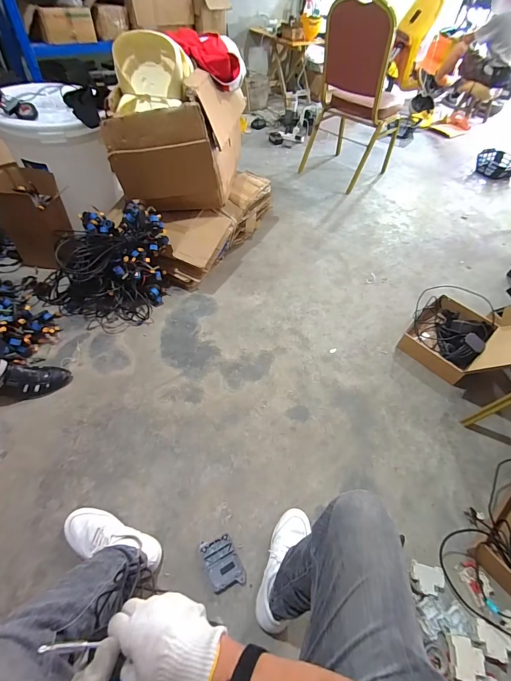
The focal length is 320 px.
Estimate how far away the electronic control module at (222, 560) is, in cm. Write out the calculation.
Endpoints: (221, 535), (242, 585)
Physical size ≈ 14.0 cm
Size in pixels = √((242 - 221)² + (585 - 535)²) = 54 px
Distance from the camera = focal length × physical size / size in pixels = 320 × 14.0 / 54 = 83.0 cm
